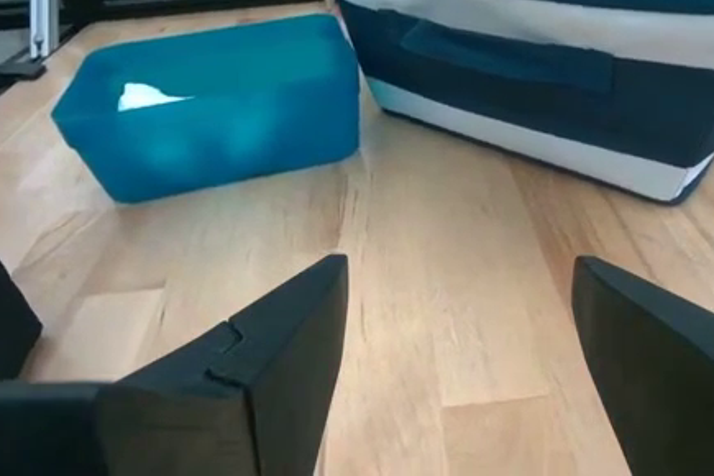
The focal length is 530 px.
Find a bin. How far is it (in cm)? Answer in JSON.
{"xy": [210, 115], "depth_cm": 32.2}
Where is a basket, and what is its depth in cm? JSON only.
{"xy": [555, 99], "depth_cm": 29.9}
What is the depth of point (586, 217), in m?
0.313
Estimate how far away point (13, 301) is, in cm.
25.0
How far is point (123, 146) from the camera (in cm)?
32.2
